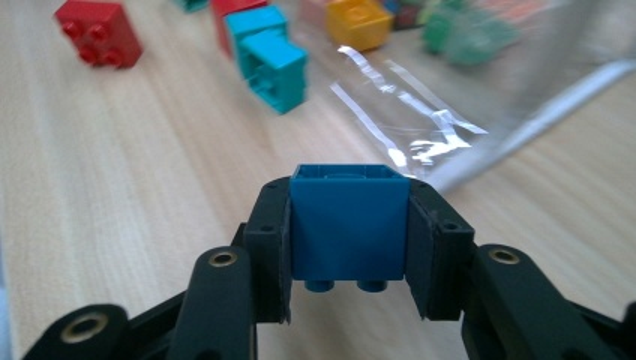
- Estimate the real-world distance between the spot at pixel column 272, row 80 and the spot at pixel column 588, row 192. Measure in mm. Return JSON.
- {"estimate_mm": 170}
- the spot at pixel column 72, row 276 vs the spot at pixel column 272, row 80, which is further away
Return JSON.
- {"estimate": "spot at pixel column 272, row 80"}
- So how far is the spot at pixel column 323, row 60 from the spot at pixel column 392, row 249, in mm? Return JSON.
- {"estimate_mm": 162}
